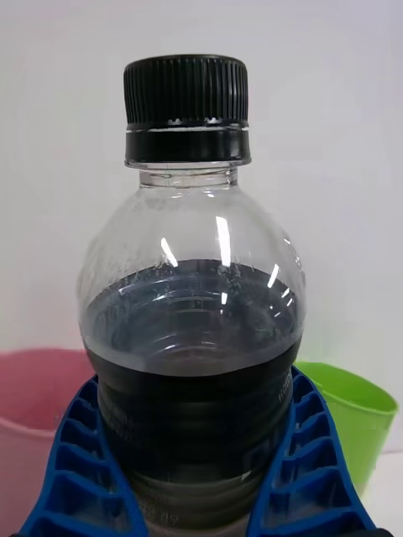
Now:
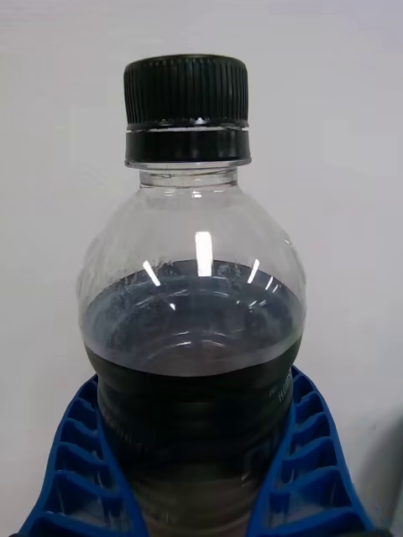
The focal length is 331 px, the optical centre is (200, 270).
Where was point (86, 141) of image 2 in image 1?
[48, 157]
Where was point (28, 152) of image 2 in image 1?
[11, 153]
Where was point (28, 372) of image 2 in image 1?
out of view
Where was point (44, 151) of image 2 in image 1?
[21, 155]
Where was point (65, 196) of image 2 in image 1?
[27, 183]
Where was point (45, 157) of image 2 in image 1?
[21, 159]
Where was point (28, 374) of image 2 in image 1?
out of view
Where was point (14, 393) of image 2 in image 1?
out of view
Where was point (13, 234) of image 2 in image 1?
out of view
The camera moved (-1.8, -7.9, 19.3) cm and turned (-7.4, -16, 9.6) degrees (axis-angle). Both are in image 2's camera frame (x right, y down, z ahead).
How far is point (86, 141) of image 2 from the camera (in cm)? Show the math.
In image 1: (48, 157)
Lens distortion: small
With the camera's turn undone = (48, 157) rotated by (7.4, 16, -9.6) degrees = (126, 139)
Disparity in x = 126 - 86 = 40 px
Pixels from centre = 126 - 200 = -74 px
Depth = (focal length * move right - pixels from centre * move ahead) / disparity = (331 * (-1.8) - (-74) * 19.3) / 40 = (-595.8 - (-1428.2)) / 40 = 832.4 / 40 = 20.8 cm
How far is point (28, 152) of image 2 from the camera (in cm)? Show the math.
In image 1: (11, 153)
Lens distortion: small
With the camera's turn undone = (11, 153) rotated by (7.4, 16, -9.6) degrees = (95, 144)
Disparity in x = 95 - 28 = 67 px
Pixels from centre = 95 - 200 = -105 px
Depth = (focal length * move right - pixels from centre * move ahead) / disparity = (331 * (-1.8) - (-105) * 19.3) / 67 = (-595.8 - (-2026.5)) / 67 = 1430.7 / 67 = 21.4 cm
